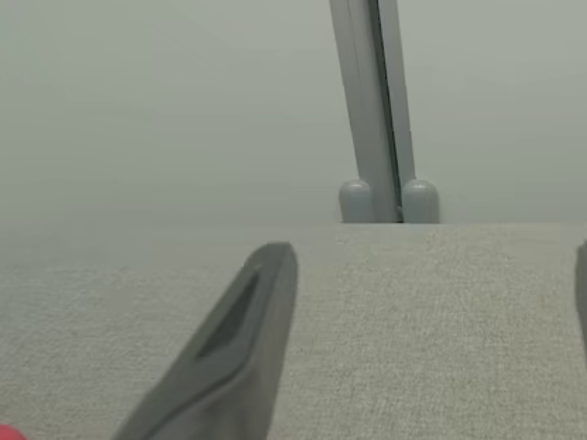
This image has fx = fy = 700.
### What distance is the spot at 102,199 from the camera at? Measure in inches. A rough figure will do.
35 in

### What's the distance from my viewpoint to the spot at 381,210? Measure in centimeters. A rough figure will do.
80 cm

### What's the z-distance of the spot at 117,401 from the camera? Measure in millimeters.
321 mm

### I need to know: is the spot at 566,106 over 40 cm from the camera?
Yes

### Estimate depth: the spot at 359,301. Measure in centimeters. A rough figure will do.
36 cm

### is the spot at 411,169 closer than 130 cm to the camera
Yes

